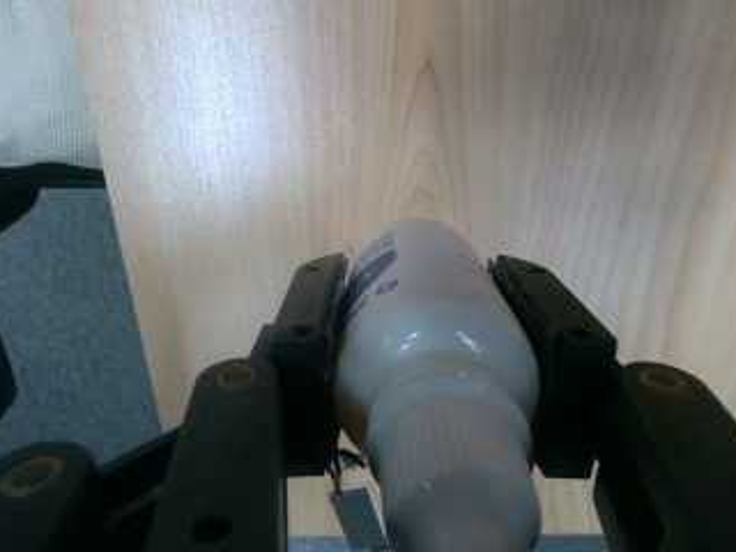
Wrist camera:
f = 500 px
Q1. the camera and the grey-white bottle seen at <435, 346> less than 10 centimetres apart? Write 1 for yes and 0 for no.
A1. 1

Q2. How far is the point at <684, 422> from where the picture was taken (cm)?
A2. The point at <684, 422> has a depth from the camera of 6.3 centimetres.

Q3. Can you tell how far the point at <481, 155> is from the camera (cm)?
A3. Seen from the camera, the point at <481, 155> lies at a depth of 19.3 centimetres.

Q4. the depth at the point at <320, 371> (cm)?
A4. The camera sees the point at <320, 371> at a depth of 7.7 centimetres.

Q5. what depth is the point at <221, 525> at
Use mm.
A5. The point at <221, 525> sits 51 millimetres from the camera.

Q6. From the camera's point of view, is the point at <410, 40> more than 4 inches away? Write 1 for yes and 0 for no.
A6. 1

